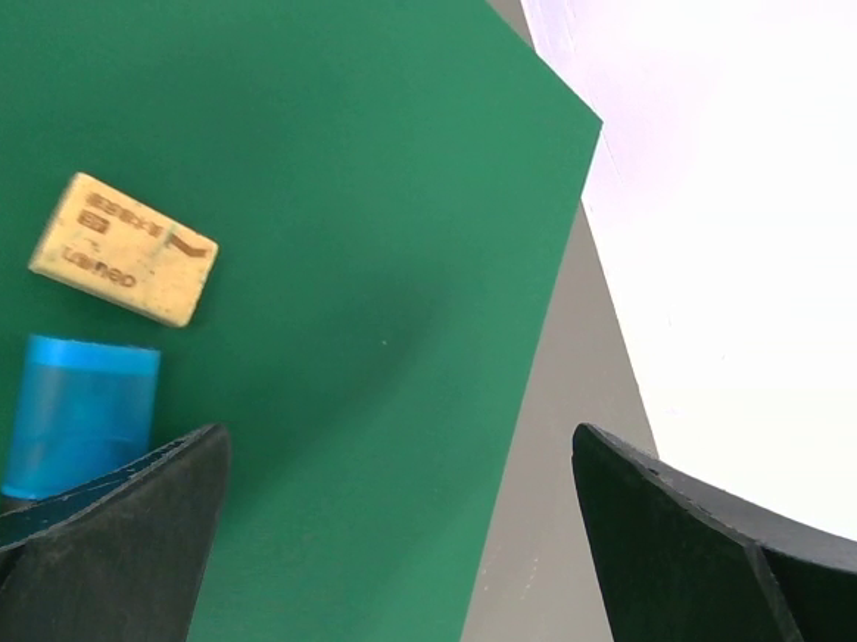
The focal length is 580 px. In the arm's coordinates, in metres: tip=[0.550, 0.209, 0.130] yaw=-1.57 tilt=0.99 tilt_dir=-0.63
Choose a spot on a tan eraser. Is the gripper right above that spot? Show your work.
Tan eraser: at (108, 246)
Going straight down, the gripper lands at: (326, 413)
Gap right in the image ≈ -0.061 m
Gap up in the image ≈ 0.046 m
Image right, in the arm's axes = (cos(yaw), sin(yaw)) = (cos(-1.57), sin(-1.57)) = (0.001, -1.000)
Image up, in the arm's axes = (-sin(yaw), cos(yaw)) = (1.000, 0.001)
Move = gap right × image right + gap up × image up = -0.061 × (0.001, -1.000) + 0.046 × (1.000, 0.001) = (0.046, 0.061) m
New position = tip + move = (0.550, 0.209) + (0.046, 0.061) = (0.596, 0.270) m
Distance to move = √(0.046² + 0.061²) = 0.076 m
Lined up (within 0.02 m)? 0.076 ≥ 0.02, so no
